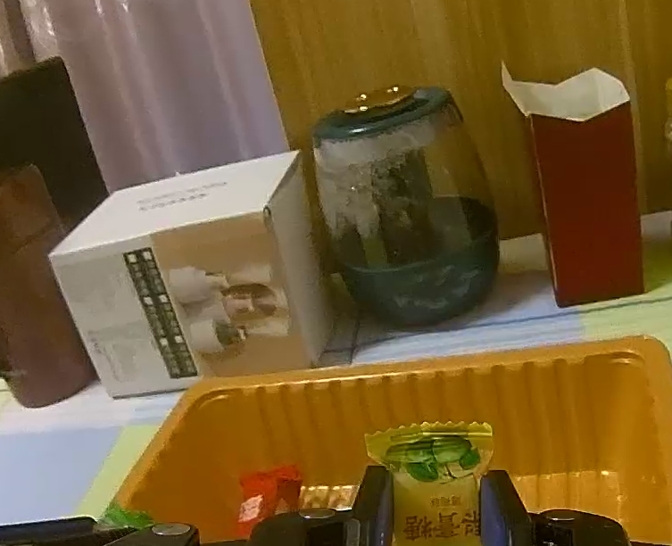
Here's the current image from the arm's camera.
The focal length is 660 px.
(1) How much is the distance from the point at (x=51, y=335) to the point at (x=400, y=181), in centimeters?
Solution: 32.6 centimeters
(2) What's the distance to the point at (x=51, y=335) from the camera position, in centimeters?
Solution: 54.2 centimeters
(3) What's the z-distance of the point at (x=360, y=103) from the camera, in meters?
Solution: 0.467 meters
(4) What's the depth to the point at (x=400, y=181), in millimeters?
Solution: 446 millimeters
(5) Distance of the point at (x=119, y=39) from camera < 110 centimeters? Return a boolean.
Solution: false
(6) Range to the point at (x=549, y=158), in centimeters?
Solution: 41.8 centimeters
